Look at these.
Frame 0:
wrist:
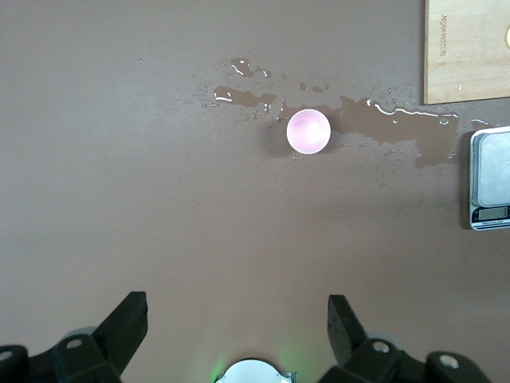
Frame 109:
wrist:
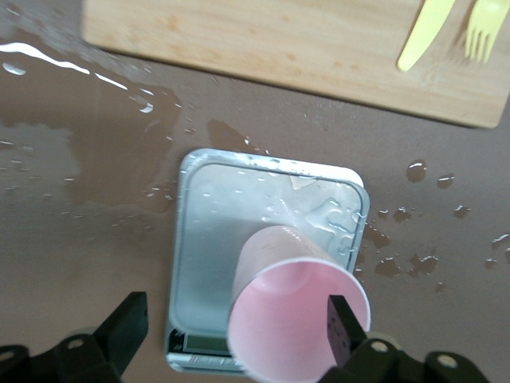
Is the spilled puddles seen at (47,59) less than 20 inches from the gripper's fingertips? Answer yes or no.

Yes.

